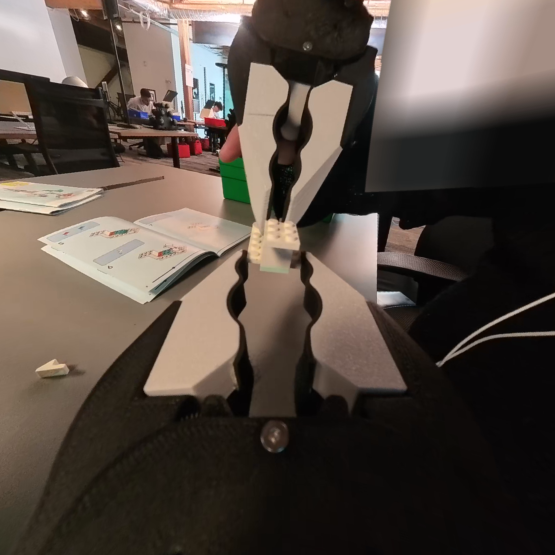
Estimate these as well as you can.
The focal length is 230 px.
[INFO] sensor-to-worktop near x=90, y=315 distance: 9 in
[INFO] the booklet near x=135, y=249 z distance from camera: 11 in
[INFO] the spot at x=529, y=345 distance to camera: 6 in
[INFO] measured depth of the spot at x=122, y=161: 170 in
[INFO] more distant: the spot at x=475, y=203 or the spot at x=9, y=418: The spot at x=475, y=203
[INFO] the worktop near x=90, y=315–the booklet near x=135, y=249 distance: 4 in
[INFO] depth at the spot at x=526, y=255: 7 in
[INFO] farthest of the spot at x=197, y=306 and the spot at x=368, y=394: The spot at x=197, y=306
